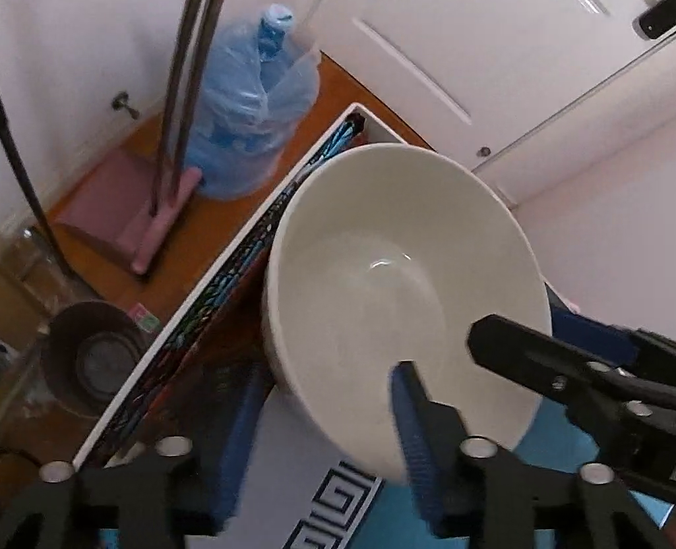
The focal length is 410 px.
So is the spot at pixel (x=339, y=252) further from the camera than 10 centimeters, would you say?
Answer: Yes.
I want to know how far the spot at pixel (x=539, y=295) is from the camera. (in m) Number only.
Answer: 0.157
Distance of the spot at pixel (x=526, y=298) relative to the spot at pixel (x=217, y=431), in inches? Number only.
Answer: 5.3
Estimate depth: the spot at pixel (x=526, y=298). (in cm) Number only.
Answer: 16.0
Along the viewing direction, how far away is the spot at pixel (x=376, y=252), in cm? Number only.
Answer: 16.8
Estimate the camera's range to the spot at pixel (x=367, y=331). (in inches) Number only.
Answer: 6.2
